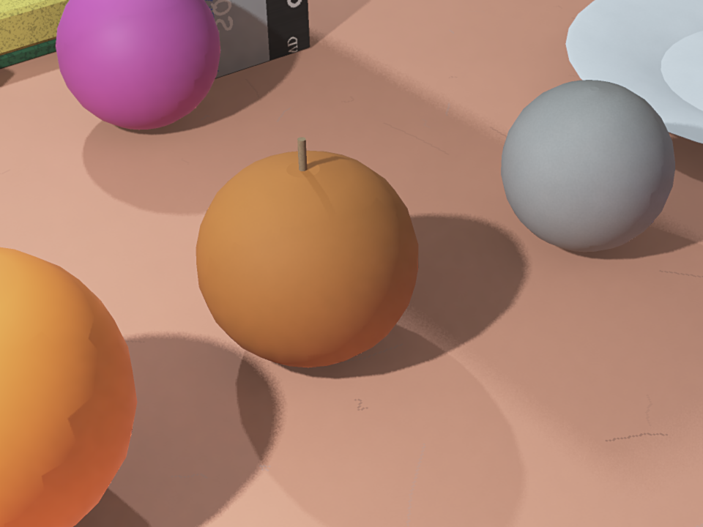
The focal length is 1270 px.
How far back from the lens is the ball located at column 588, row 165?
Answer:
414 millimeters
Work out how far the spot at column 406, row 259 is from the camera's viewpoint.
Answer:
379 millimeters
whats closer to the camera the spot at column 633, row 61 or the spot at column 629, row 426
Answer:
The spot at column 629, row 426
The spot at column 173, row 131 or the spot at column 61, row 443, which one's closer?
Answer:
The spot at column 61, row 443
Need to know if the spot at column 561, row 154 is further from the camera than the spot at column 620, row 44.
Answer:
No
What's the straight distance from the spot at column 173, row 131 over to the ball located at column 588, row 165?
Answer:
195 millimeters
